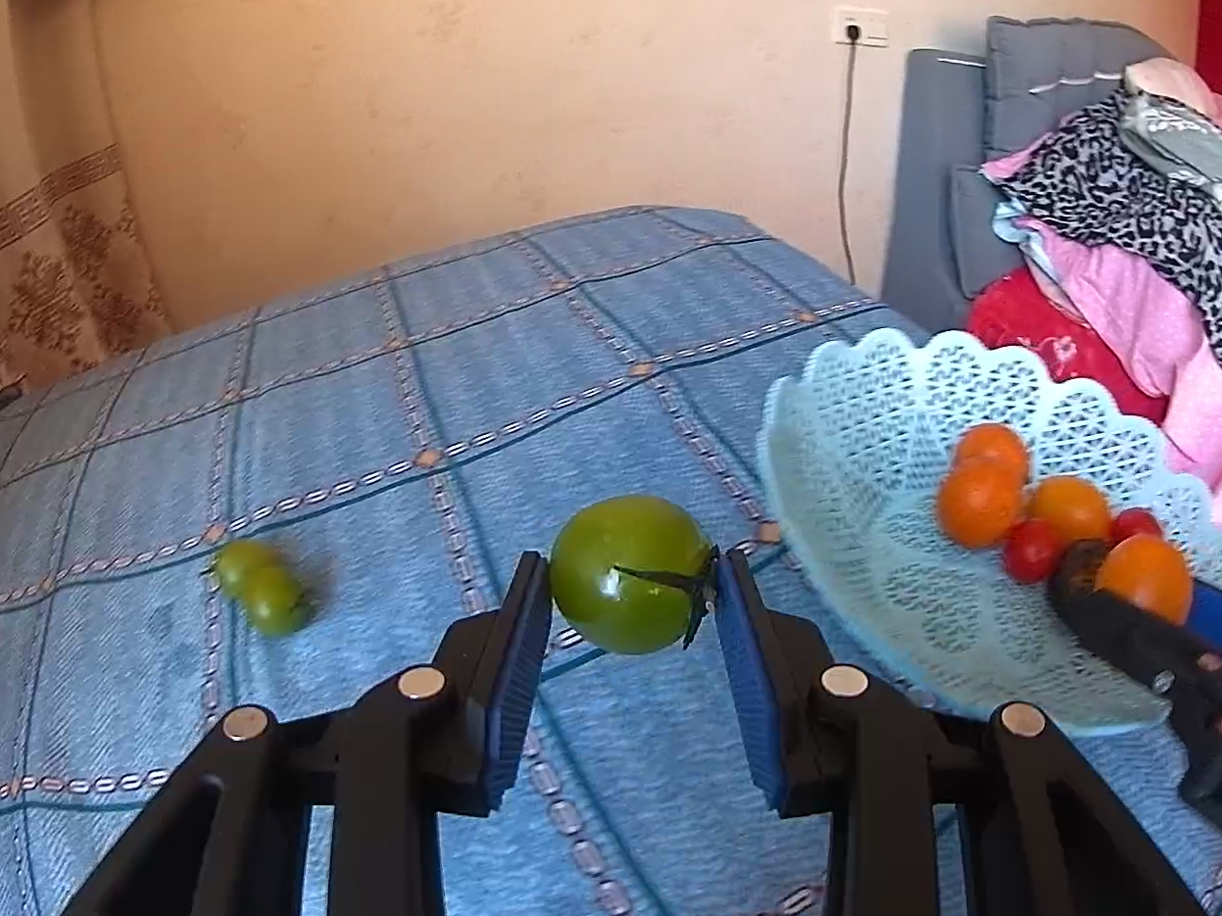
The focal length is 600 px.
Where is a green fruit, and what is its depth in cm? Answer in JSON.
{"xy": [625, 613], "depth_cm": 11.0}
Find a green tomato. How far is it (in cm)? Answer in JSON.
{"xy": [233, 560], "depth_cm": 21.7}
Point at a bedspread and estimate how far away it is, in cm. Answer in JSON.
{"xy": [413, 423], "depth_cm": 32.0}
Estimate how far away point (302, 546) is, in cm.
25.3
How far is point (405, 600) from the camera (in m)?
0.231
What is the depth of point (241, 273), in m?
0.929
